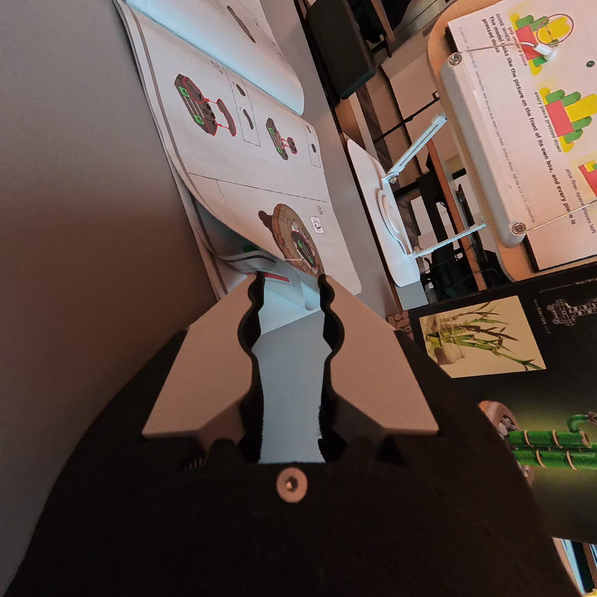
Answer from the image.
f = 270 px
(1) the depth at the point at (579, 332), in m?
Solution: 0.209 metres.
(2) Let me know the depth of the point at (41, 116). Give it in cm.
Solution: 9.9 centimetres.
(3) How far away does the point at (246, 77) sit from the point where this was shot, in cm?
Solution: 21.3 centimetres.
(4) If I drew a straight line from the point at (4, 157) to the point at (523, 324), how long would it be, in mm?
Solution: 331 millimetres.
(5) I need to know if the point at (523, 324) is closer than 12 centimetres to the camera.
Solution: No.
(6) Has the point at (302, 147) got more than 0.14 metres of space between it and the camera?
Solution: Yes.
